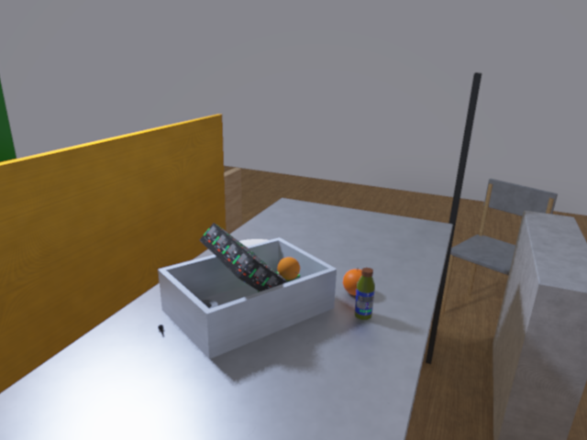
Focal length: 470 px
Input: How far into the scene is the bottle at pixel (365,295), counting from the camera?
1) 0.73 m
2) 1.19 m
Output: 2) 1.19 m
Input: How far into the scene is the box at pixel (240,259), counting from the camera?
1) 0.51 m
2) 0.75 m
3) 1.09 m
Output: 3) 1.09 m
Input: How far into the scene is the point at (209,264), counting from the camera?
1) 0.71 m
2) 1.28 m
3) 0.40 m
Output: 2) 1.28 m
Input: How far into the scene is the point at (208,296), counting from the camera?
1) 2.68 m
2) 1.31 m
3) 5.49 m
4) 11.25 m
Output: 2) 1.31 m
